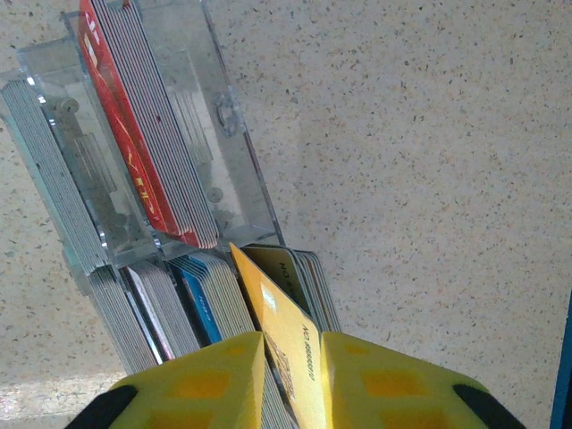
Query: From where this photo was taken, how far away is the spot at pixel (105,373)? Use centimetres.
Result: 21.8cm
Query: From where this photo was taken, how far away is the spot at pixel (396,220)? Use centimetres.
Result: 26.7cm
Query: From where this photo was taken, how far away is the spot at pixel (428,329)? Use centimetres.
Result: 29.1cm
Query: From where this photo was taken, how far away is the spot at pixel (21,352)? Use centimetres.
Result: 20.3cm
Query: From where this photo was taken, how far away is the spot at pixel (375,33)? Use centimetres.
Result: 24.2cm
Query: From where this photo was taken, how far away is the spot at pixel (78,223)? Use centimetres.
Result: 15.3cm
